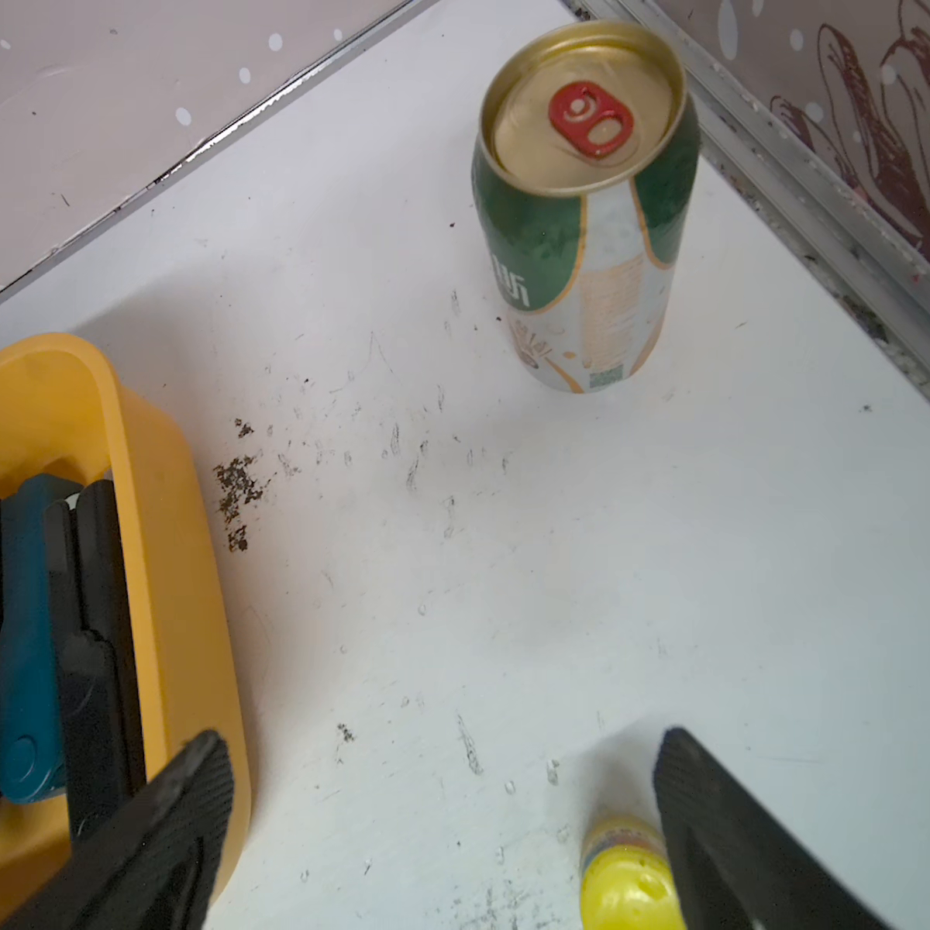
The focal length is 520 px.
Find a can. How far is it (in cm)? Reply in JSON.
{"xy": [588, 127], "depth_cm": 13.8}
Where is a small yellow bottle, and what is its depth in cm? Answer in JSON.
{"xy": [629, 899], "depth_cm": 15.7}
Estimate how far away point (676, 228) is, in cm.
15.2
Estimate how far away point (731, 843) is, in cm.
7.1
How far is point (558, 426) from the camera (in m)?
0.238
